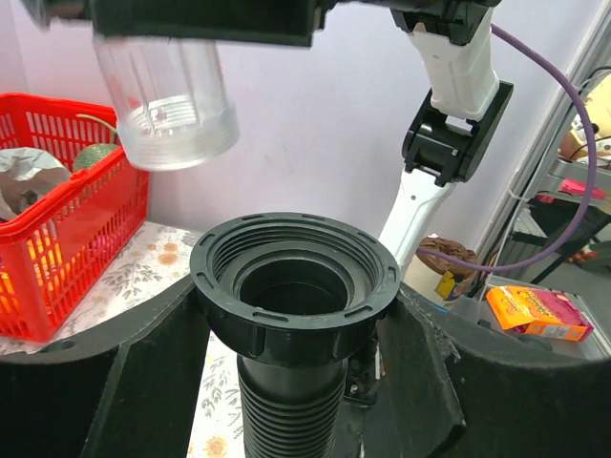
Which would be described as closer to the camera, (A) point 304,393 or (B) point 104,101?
(A) point 304,393

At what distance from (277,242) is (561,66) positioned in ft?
2.342

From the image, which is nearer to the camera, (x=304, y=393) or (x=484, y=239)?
(x=304, y=393)

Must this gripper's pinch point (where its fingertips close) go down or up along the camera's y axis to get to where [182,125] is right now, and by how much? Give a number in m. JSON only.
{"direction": "up", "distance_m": 0.065}

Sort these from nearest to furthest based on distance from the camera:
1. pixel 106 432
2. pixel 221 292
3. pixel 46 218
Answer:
pixel 106 432, pixel 221 292, pixel 46 218

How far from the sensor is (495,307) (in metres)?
0.785

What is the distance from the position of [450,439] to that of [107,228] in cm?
71.5

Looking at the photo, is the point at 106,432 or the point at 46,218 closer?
the point at 106,432

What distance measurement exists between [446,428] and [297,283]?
3.22 inches

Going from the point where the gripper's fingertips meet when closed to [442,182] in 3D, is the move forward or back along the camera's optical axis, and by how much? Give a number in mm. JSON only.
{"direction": "forward", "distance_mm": 320}

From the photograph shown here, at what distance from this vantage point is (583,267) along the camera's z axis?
2.363 metres

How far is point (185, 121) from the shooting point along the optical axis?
0.531ft

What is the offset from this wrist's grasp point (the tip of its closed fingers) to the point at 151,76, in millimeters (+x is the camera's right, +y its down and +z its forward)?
(-59, -82, 4)

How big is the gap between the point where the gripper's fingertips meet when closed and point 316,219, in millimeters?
25

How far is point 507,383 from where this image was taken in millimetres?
54

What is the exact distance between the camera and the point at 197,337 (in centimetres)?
12.1

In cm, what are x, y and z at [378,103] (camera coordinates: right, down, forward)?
(15.1, -24.2, 70.0)

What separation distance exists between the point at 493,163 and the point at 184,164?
0.713m

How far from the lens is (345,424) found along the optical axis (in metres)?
0.537

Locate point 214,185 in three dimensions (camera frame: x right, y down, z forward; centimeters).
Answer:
(-18.9, -10.6, 84.7)

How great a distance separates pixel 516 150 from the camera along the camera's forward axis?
706 millimetres

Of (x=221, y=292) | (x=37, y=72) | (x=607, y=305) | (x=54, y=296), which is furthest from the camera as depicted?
(x=607, y=305)

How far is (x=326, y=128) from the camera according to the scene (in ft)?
2.425

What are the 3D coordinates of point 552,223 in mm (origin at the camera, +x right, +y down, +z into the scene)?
(920, -31, 1339)

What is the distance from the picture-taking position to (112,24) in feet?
0.399

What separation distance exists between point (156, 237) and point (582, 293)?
2.346 meters

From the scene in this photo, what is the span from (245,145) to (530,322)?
673 millimetres
